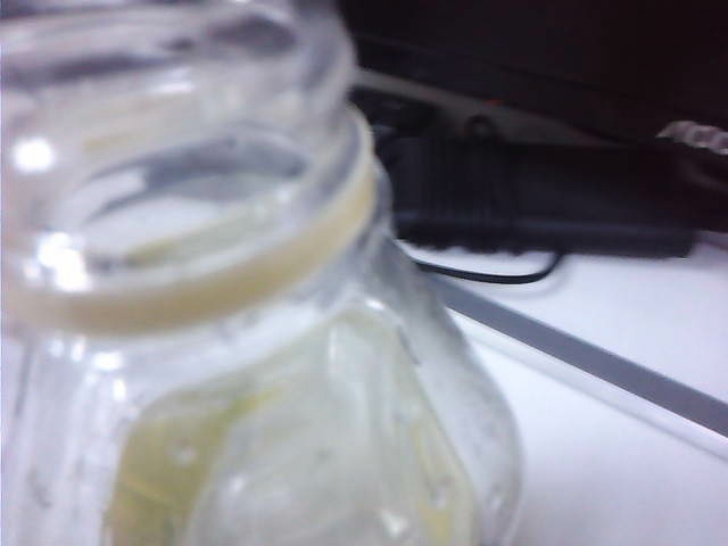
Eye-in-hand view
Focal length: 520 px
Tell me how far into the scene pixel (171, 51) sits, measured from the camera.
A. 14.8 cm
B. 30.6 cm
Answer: B
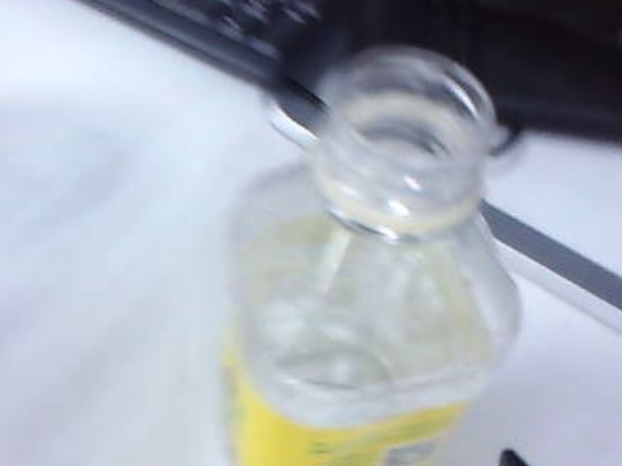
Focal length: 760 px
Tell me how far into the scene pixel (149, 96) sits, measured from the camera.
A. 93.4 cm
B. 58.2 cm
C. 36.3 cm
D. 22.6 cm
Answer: C
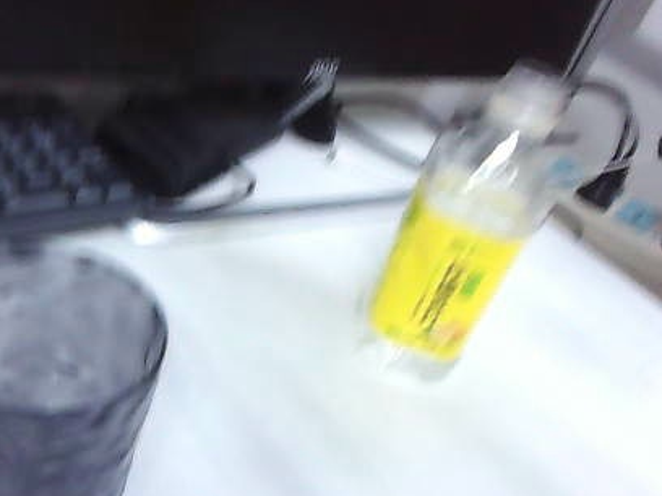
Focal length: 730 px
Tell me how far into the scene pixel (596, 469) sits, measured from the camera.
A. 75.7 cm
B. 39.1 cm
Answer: B
